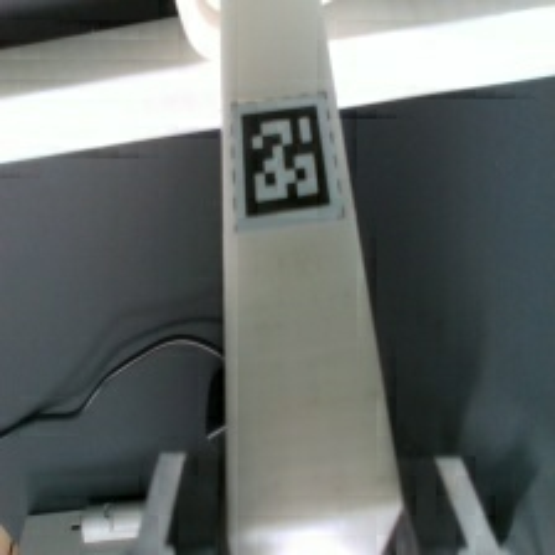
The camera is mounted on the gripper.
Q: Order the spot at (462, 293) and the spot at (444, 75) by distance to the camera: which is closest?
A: the spot at (444, 75)
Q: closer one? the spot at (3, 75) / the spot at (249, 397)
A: the spot at (249, 397)
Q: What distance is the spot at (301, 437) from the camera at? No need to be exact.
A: approximately 7 cm
